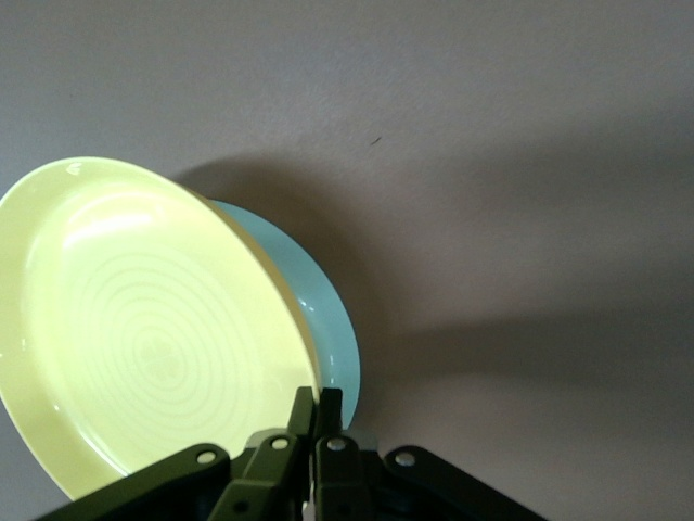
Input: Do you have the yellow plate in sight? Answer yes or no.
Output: yes
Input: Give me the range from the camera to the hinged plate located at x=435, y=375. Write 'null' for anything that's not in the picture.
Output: null
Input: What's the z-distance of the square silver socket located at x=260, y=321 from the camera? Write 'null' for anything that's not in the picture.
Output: null
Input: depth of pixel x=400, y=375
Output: 214 millimeters
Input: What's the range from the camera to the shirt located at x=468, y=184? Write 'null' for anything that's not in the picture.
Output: null
